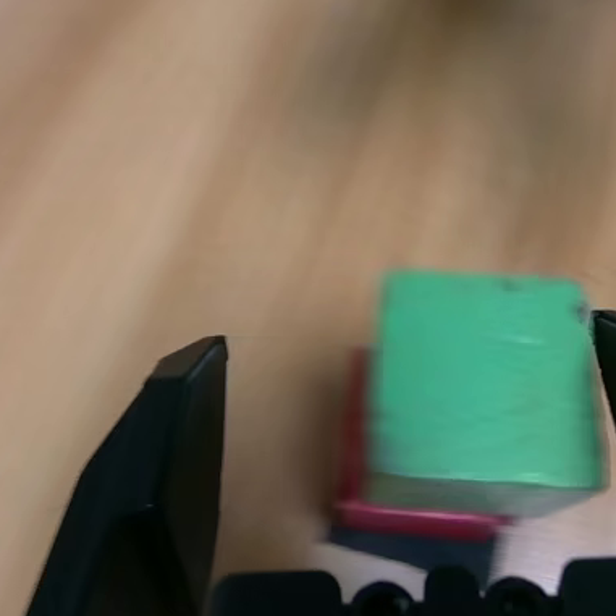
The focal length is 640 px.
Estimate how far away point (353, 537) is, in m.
0.179
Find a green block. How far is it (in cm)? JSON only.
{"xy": [484, 426], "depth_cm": 11.3}
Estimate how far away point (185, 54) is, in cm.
25.1
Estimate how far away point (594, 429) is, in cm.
11.3
